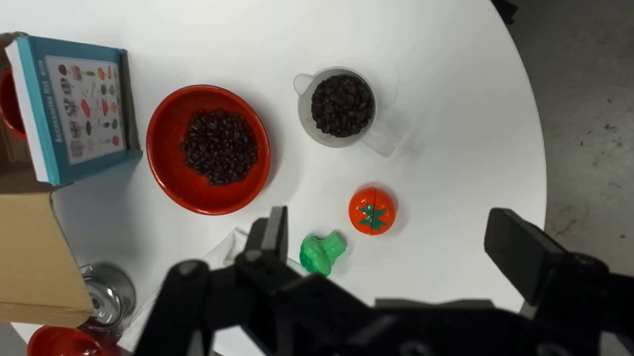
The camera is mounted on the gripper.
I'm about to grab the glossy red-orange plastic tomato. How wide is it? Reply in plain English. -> To fit around the glossy red-orange plastic tomato, the fingers should spread 5.8 cm.
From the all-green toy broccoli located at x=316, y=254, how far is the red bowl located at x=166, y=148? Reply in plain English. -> From the all-green toy broccoli to the red bowl it is 24.4 cm.
